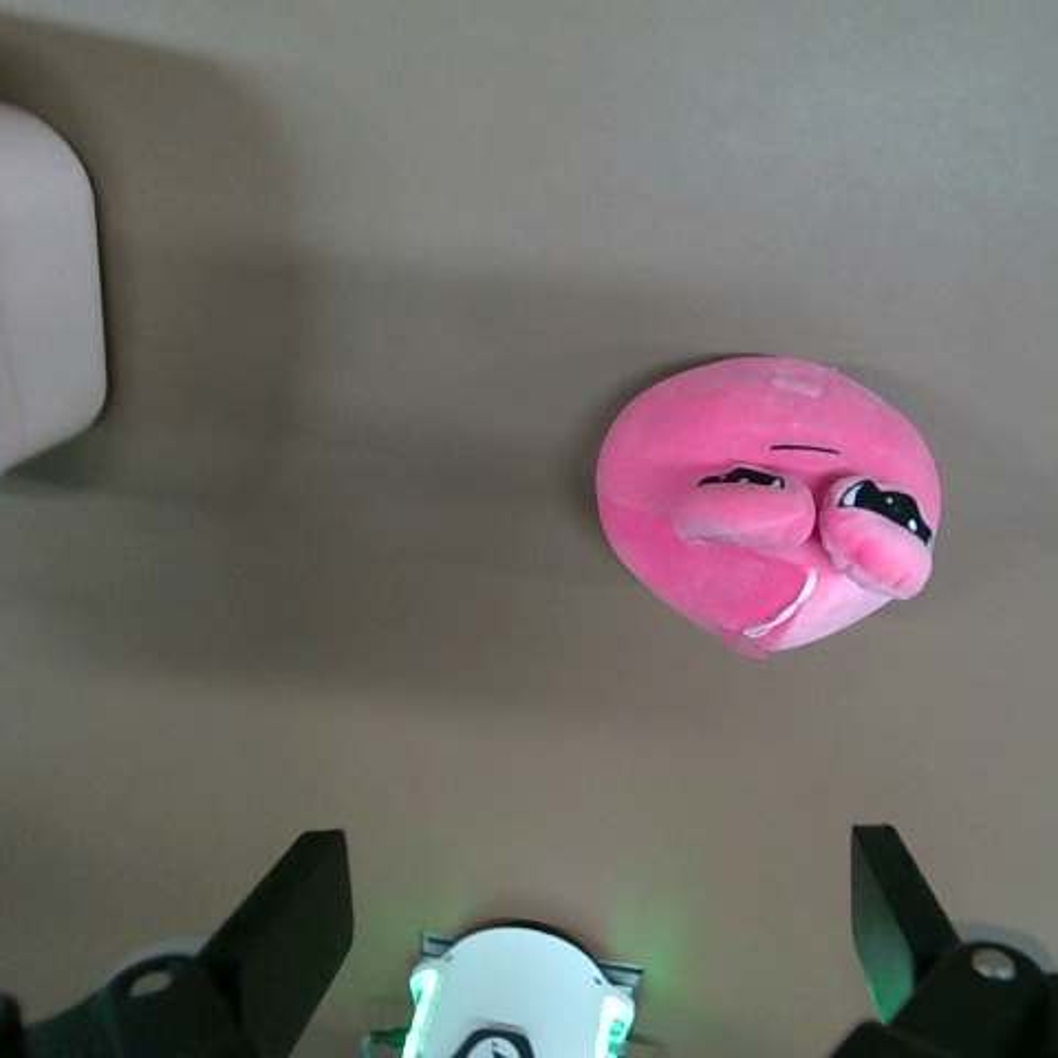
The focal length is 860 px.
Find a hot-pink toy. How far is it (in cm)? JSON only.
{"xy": [768, 490], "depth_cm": 35.8}
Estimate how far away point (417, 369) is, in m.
0.534
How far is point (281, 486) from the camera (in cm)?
57.0
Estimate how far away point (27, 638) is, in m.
0.631
